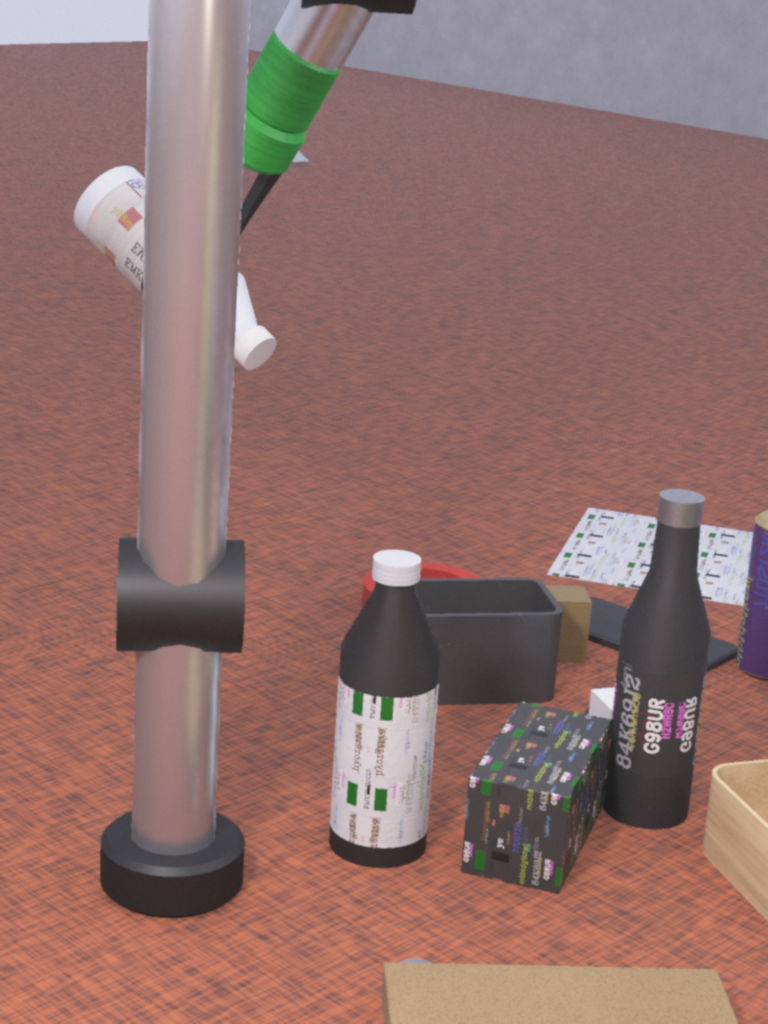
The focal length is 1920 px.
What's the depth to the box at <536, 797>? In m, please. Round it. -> 1.2 m
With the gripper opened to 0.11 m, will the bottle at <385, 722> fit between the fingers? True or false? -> True
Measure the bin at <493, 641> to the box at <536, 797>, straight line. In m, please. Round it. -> 0.3 m
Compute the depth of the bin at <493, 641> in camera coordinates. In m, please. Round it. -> 1.5 m
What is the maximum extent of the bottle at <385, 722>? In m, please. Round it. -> 0.2 m
